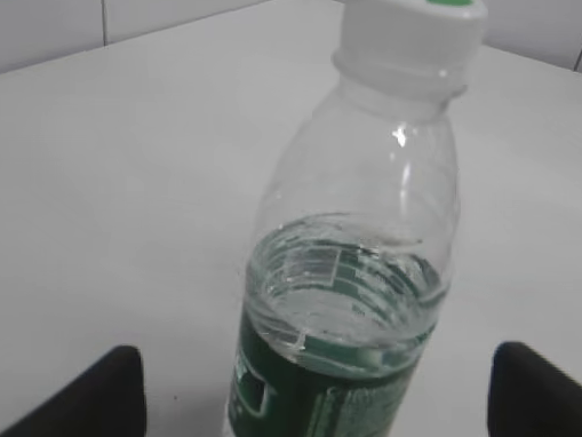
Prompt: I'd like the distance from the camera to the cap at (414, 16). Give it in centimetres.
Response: Its depth is about 12.6 cm.

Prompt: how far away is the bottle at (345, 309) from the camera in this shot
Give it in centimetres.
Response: I'd estimate 15.7 cm.

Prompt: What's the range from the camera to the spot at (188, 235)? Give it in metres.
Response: Depth: 0.331 m.

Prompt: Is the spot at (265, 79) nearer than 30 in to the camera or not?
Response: yes

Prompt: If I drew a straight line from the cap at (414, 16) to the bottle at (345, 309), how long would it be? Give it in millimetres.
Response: They're about 78 mm apart.

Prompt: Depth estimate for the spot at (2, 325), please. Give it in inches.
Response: About 10.2 in.

